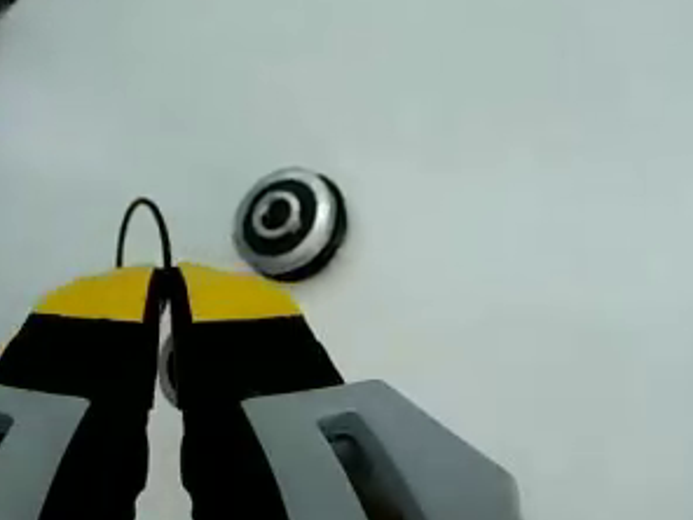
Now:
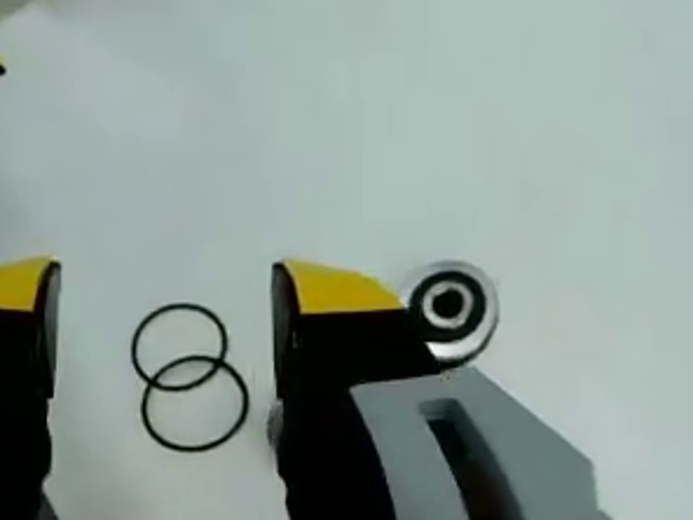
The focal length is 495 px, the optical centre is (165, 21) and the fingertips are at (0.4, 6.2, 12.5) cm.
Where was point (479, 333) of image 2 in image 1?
[318, 234]
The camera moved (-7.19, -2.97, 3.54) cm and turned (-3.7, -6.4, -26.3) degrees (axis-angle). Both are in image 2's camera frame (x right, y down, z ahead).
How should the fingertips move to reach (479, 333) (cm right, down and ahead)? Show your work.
Same point in image 1: (318, 234)
Lens distortion: too large to triangulate
Depth ≈ 12.2 cm
Right of the camera ≈ 11.1 cm
Down from the camera ≈ 11.0 cm
Offset = (right, down, depth) - fingertips = (11.1, 11.0, 12.2) - (0.4, 6.2, 12.5) = (10.7, 4.8, -0.3) cm
Between the fingers? no
